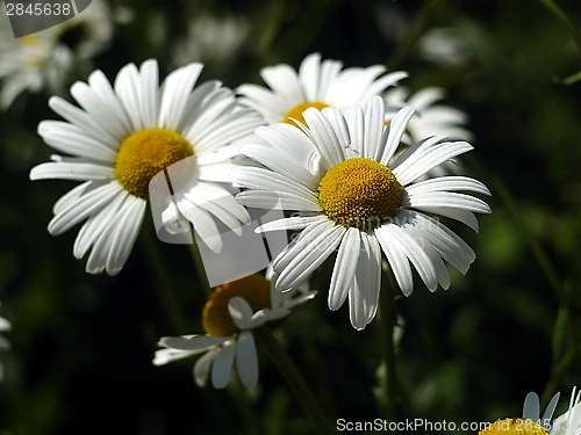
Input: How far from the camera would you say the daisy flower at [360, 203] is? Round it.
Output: 20 cm
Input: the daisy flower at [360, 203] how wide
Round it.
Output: 5 cm
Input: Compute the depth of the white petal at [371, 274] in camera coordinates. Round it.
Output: 19 cm
